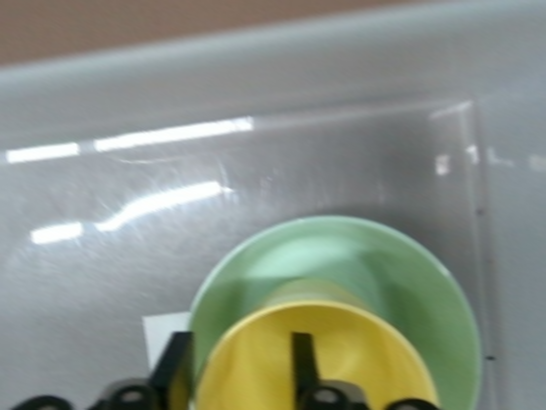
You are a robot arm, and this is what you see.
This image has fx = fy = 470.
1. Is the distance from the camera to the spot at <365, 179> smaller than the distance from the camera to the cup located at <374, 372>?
No
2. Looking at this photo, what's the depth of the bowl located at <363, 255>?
0.205 meters
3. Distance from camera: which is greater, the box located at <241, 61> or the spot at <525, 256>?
The spot at <525, 256>
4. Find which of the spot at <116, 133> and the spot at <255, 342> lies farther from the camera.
The spot at <116, 133>
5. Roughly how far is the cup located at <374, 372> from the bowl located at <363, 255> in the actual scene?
0.048 meters
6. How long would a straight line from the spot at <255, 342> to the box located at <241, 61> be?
0.113 meters
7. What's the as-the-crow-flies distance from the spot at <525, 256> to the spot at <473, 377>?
0.074 meters
